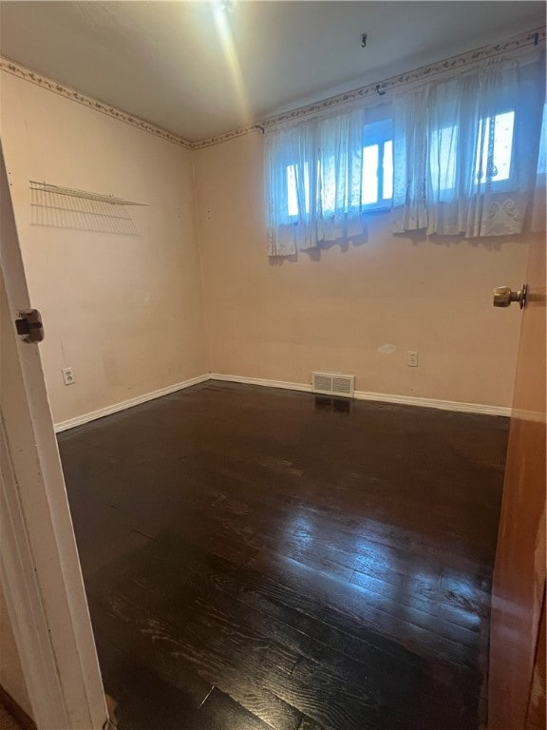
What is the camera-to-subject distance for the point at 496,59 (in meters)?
2.12

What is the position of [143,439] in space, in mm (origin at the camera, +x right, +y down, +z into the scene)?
(-912, 524, 2365)

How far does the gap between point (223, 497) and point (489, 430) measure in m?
1.85

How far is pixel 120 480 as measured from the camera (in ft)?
6.07

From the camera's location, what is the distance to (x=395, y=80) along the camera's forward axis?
8.00 feet

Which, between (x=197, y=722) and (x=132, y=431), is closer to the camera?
(x=197, y=722)

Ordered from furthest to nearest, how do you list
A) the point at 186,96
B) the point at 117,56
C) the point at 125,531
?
the point at 186,96
the point at 117,56
the point at 125,531

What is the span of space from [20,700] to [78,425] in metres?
2.21

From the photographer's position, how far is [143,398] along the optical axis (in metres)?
3.20

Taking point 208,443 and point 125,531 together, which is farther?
point 208,443

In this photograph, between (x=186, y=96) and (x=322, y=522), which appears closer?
(x=322, y=522)

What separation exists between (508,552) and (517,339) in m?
2.20

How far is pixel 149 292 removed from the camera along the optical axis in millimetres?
3186

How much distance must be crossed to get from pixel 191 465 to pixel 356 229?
7.24 ft

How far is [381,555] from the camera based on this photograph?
126cm

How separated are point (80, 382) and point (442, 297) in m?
2.93

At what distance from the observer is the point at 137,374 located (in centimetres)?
314

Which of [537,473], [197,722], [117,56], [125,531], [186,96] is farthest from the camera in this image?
[186,96]

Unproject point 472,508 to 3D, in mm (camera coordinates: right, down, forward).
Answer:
(890, 640, 1505)

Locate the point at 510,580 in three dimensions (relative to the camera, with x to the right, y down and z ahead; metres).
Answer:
(0.46, 0.42, 0.65)

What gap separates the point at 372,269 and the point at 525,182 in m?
1.09

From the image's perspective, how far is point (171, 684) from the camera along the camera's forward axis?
0.85 m

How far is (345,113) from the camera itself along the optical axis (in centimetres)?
260
